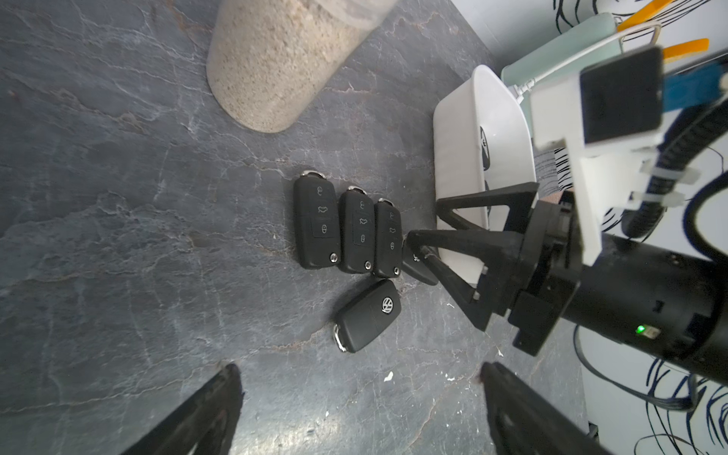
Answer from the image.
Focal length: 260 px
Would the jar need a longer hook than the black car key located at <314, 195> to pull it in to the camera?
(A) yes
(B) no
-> B
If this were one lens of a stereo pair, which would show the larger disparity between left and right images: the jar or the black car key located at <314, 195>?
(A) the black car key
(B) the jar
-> B
